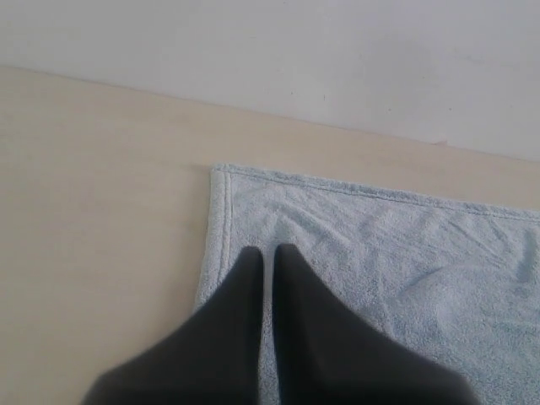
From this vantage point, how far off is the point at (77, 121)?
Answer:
21.6 in
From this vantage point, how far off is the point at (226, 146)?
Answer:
22.5 in
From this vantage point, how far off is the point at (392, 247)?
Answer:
17.6 in
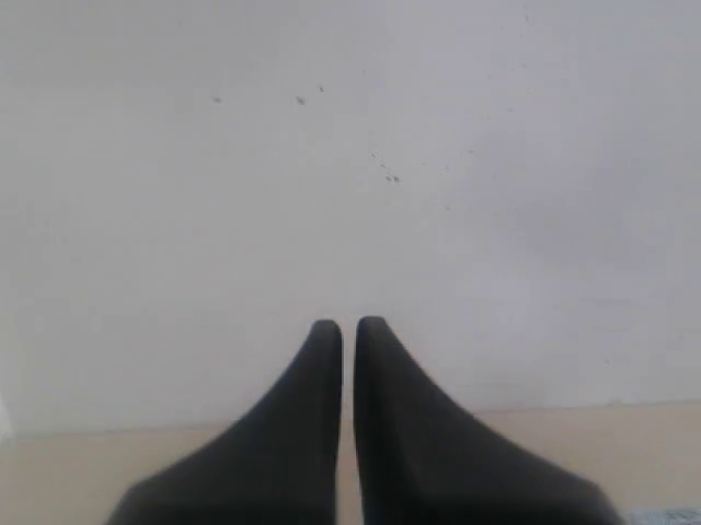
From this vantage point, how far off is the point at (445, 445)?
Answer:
2.6 in
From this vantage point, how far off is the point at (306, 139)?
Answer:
22.6 in
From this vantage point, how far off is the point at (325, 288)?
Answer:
25.2 in
